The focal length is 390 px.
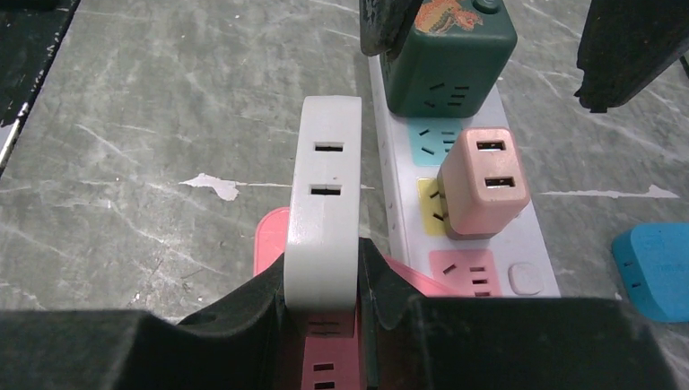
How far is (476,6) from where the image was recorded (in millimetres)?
196

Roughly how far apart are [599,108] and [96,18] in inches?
13.17

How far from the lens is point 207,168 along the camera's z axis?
24.1cm

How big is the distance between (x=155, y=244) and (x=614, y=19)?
0.728 ft

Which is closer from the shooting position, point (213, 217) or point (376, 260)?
point (376, 260)

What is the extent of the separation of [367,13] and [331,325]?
74 mm

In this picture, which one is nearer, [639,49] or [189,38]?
[639,49]

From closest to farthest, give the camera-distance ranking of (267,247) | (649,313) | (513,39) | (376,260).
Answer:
(376,260), (267,247), (513,39), (649,313)

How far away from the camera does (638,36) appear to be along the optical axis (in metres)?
0.092

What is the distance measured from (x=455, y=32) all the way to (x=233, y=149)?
0.147 metres

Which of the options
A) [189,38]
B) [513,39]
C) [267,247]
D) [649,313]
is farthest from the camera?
[189,38]

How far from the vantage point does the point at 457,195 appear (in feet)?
0.588

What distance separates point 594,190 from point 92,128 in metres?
0.331

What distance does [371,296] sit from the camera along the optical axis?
0.089 metres

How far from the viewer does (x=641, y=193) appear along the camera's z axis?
0.262 meters

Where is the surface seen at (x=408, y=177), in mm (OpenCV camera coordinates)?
(35, -9, 215)

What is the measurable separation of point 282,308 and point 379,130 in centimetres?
17.8

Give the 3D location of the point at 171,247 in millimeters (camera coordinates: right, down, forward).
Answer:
(-96, 29, 216)

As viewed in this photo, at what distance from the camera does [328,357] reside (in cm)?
14.6

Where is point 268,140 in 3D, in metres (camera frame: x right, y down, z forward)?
(-0.049, -0.035, 0.254)

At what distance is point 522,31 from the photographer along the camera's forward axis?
330 millimetres

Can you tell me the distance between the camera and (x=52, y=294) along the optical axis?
19.8cm

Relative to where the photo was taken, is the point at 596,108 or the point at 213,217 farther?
the point at 213,217
